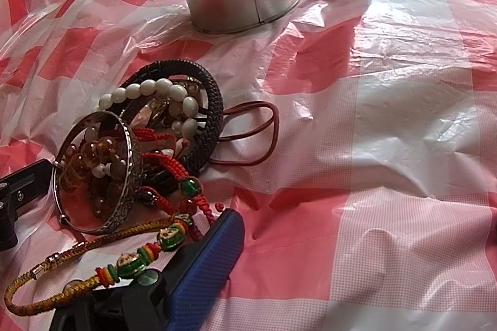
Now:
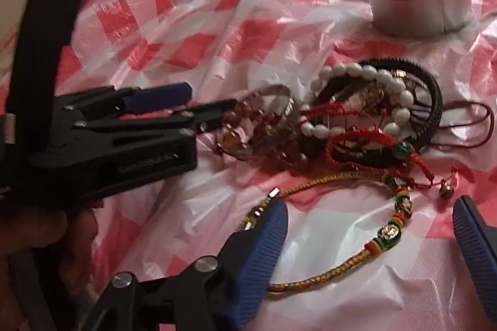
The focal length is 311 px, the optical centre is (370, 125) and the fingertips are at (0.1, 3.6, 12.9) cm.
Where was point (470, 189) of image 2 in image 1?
[251, 218]
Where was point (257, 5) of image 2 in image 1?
[81, 10]
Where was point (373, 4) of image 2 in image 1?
out of view
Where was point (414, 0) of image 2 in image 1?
out of view
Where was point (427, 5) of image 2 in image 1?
out of view
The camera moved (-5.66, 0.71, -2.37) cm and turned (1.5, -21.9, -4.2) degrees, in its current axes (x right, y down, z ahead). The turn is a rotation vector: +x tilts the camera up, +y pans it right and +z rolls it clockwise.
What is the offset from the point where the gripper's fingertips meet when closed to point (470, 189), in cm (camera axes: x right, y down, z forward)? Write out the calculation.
Match in image 1: (251, 218)
Lens distortion: too large to triangulate
Depth ≈ 14.9 cm
Right of the camera ≈ 5.0 cm
Down from the camera ≈ 3.2 cm
From the fingertips = (right, down, depth) - fingertips = (5.0, 3.2, 14.9) - (0.1, 3.6, 12.9) = (4.9, -0.4, 2.0) cm
If I closed now, would that point be between the fingertips? no
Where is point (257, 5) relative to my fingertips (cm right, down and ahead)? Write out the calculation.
Match in image 1: (81, 10)
Lens distortion: too large to triangulate
Depth ≈ 28.9 cm
Right of the camera ≈ -11.7 cm
Down from the camera ≈ -12.5 cm
From the fingertips = (right, down, depth) - fingertips = (-11.7, -12.5, 28.9) - (0.1, 3.6, 12.9) = (-11.8, -16.1, 16.0) cm
If I closed now, would that point be between the fingertips? no
